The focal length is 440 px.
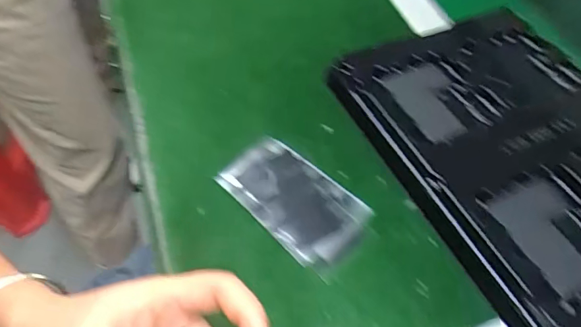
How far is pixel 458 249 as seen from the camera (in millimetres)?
322

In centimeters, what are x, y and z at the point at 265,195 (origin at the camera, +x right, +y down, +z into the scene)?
(-1.9, 2.5, 33.5)

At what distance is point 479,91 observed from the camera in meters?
0.390

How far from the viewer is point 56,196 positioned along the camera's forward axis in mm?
750

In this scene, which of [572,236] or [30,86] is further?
[30,86]

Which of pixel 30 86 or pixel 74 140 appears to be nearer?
pixel 30 86

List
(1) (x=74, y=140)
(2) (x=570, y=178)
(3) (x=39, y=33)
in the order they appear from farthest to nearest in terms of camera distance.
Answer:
1. (1) (x=74, y=140)
2. (3) (x=39, y=33)
3. (2) (x=570, y=178)

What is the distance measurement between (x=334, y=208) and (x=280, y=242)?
1.96 inches

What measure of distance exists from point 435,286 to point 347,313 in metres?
0.066

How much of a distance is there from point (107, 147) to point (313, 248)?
1.713ft

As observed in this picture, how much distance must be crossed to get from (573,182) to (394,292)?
0.535 ft

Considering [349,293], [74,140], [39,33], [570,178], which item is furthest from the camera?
[74,140]

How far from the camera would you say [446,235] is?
32.9cm

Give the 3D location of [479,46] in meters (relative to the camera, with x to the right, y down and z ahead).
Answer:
(0.181, -0.112, 0.419)

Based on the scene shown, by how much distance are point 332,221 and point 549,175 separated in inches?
6.70

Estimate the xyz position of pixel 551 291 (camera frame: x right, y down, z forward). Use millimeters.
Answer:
(168, 82, 281)

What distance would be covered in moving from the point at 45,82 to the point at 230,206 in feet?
1.430

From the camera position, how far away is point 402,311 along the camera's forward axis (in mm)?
291

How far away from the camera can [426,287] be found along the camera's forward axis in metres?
0.302

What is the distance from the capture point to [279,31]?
0.504 metres

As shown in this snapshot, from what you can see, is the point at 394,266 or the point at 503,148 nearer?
the point at 394,266

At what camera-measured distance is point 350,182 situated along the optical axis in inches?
13.80

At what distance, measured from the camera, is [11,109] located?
0.621 m
